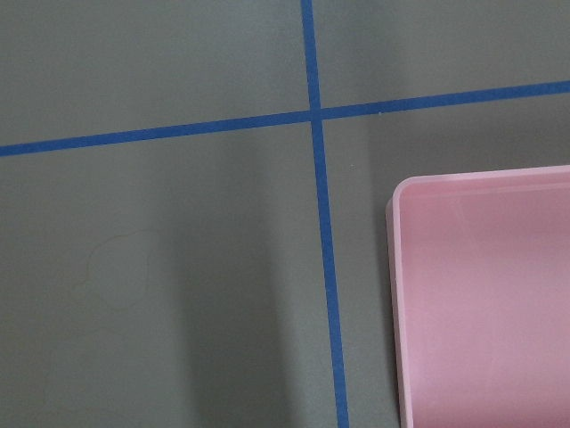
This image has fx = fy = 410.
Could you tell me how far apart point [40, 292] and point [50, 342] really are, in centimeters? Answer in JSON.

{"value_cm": 4.9}

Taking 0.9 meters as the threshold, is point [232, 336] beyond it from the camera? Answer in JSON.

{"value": false}

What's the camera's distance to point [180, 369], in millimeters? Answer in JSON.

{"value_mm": 385}

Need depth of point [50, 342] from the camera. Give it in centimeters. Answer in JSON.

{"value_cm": 39.7}

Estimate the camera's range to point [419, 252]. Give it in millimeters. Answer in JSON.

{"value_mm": 360}

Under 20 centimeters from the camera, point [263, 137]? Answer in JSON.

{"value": false}

